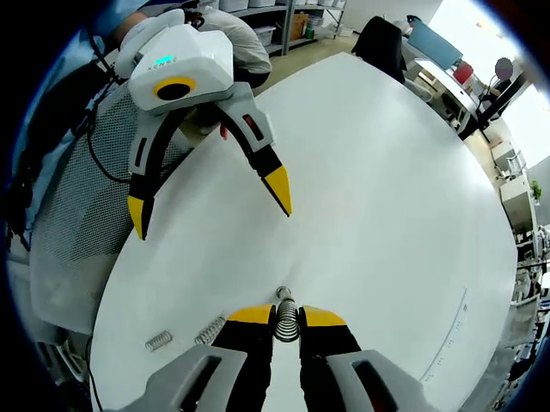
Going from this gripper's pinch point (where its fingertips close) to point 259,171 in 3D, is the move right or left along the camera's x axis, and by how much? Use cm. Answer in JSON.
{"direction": "left", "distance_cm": 2.4}

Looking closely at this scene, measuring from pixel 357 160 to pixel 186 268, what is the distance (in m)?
0.286

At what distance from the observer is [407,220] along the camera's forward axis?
24.0 centimetres

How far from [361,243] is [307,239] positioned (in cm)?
7.5

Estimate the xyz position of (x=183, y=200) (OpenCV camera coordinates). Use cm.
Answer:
(-13.3, -2.4, 21.9)

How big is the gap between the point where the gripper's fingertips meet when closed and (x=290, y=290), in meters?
0.081

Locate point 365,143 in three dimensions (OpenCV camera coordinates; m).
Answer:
(0.141, -0.126, 0.268)

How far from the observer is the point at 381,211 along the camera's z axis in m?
0.239

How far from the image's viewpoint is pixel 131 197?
0.425 ft

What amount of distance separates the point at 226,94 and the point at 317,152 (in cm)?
16.9

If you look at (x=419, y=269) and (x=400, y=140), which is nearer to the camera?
(x=419, y=269)

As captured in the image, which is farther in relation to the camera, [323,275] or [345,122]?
[345,122]

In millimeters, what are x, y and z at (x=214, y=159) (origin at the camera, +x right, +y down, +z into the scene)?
(-96, -83, 237)

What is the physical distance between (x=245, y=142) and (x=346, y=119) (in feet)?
0.751

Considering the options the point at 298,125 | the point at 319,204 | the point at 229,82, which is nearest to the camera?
the point at 229,82

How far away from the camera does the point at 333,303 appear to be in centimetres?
20.3

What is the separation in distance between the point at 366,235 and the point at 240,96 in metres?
0.221

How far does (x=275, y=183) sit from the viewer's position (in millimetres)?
157

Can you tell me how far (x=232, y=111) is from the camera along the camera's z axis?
0.419 feet

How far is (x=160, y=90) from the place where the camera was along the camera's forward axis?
70mm

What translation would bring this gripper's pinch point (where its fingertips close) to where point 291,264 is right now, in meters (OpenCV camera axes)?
(0.007, -0.006, 0.086)

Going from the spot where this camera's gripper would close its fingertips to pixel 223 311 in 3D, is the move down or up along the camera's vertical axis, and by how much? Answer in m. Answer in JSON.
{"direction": "down", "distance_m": 0.050}

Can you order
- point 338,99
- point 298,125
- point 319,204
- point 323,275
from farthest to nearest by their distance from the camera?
point 338,99
point 298,125
point 319,204
point 323,275

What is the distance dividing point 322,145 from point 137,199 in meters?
0.251

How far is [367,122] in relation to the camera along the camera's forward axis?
0.284 metres

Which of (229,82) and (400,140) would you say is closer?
(229,82)

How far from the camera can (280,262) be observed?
0.694 feet
